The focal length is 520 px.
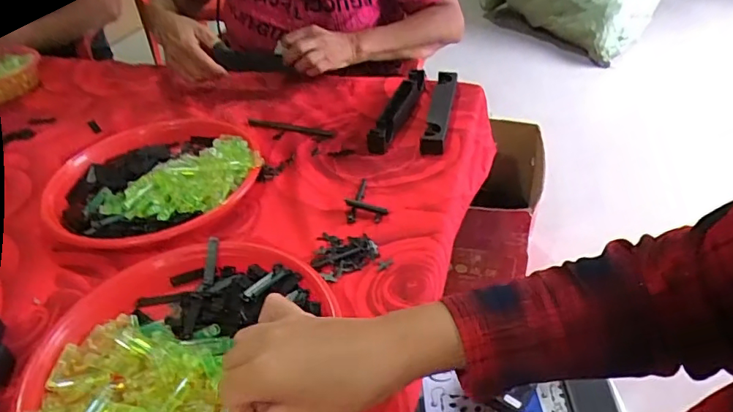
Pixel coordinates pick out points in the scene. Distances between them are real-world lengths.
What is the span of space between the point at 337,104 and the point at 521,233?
407mm

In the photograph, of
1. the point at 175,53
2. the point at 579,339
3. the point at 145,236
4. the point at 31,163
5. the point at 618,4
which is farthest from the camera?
the point at 618,4

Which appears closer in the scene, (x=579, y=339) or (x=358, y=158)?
(x=579, y=339)

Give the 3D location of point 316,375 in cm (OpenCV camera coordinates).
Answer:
(-3.2, 10.8, 33.3)

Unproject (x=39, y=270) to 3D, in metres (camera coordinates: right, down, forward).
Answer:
(-0.347, 0.069, 0.554)

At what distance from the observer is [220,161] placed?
613mm

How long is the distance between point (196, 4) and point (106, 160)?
1.276 feet

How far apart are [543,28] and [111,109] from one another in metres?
2.01

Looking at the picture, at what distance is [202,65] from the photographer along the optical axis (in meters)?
0.80

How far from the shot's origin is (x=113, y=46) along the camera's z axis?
163.8 centimetres

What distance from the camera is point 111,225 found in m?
0.57

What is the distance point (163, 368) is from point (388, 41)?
0.66 m

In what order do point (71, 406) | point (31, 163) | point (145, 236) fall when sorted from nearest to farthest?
1. point (71, 406)
2. point (145, 236)
3. point (31, 163)

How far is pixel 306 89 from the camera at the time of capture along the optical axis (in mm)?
800

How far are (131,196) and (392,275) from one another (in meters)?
0.31

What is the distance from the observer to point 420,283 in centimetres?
50.3

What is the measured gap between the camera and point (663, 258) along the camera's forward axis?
13.36 inches

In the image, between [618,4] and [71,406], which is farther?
[618,4]

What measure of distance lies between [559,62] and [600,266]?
1890 millimetres

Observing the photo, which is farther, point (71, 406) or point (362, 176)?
point (362, 176)

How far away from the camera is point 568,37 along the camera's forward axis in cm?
228.0

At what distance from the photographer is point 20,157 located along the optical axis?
73.8cm

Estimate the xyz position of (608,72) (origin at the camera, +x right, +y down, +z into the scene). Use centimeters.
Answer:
(102.5, -56.6, 220.8)
